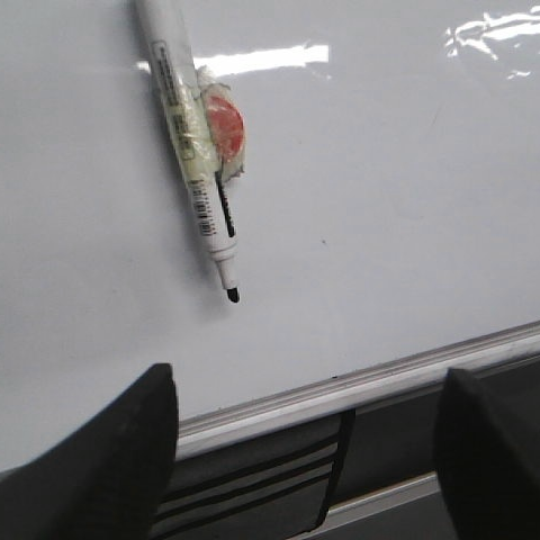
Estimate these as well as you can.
Ignoring left-right and up-down, how far ahead of the fingers along the approach axis is the white marker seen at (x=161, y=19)? Report lengths in centimetres. 12.1 centimetres
In this picture, how far from the camera is the whiteboard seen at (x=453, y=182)? Report lengths in centimetres. 28.3 centimetres
quick check: the white marker left or right of the tool tip left
Need to align with the whiteboard: what's my horizontal and vertical correction? Report lengths in centimetres. 7.6 centimetres right, then 0.4 centimetres up
